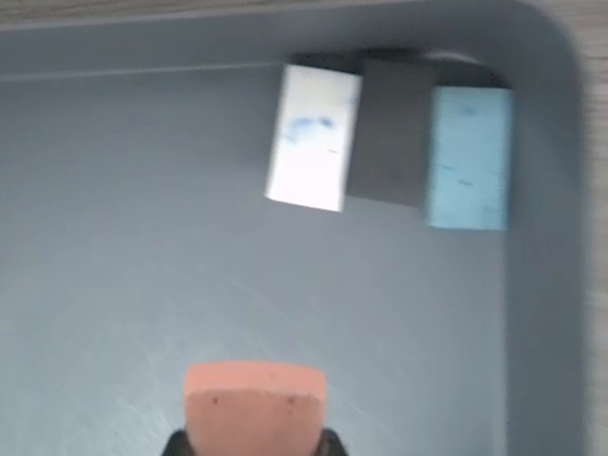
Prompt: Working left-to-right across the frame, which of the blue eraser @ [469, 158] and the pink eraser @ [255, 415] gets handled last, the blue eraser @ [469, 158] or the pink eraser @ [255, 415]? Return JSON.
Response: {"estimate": "the blue eraser"}

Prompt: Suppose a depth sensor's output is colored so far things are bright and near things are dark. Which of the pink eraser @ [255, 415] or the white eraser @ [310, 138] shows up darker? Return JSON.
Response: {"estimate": "the pink eraser"}

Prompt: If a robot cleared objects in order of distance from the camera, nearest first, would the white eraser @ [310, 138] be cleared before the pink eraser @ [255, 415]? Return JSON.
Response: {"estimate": "no"}

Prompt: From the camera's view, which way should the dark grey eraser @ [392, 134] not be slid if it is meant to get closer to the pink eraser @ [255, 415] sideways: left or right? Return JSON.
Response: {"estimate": "right"}

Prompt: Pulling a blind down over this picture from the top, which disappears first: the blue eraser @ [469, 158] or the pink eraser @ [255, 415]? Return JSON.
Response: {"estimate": "the blue eraser"}

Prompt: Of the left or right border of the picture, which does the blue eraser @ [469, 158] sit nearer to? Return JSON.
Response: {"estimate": "right"}

